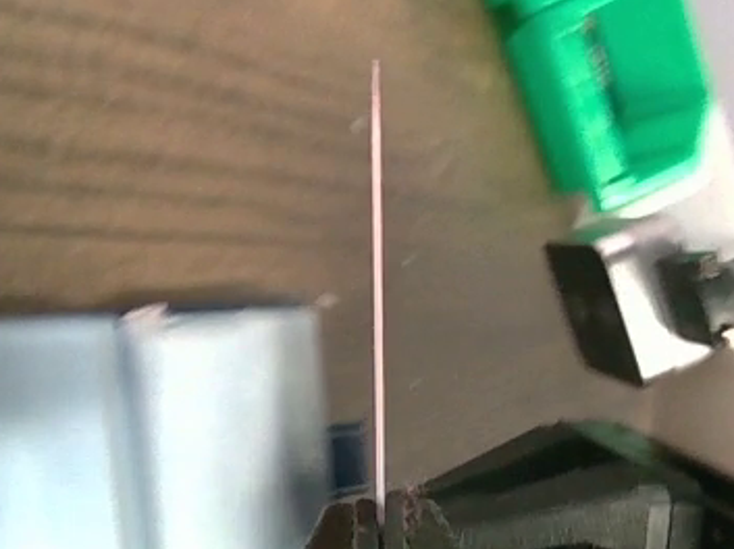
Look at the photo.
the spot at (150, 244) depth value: 0.221 meters.
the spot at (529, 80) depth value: 0.469 meters.
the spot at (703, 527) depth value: 0.185 meters.
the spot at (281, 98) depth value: 0.283 meters.
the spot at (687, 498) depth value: 0.186 meters.
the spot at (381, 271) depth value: 0.316 meters.
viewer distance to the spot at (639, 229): 0.205 meters.
